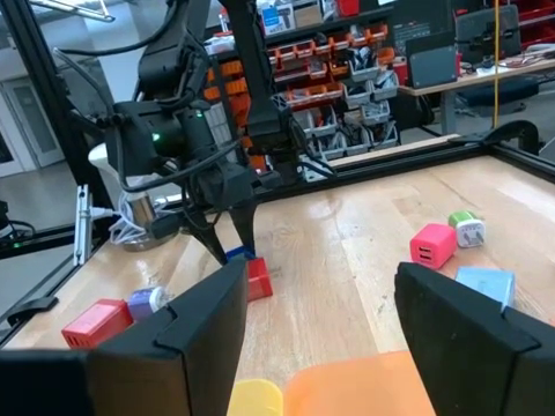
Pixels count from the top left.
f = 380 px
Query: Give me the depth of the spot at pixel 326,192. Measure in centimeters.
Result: 66.3
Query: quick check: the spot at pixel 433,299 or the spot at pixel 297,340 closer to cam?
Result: spot at pixel 433,299
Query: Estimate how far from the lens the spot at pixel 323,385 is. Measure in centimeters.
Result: 21.7
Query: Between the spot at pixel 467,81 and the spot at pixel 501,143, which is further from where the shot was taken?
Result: spot at pixel 467,81
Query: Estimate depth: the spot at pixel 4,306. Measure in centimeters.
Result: 242.7
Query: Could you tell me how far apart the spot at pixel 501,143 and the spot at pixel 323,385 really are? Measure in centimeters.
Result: 59.7
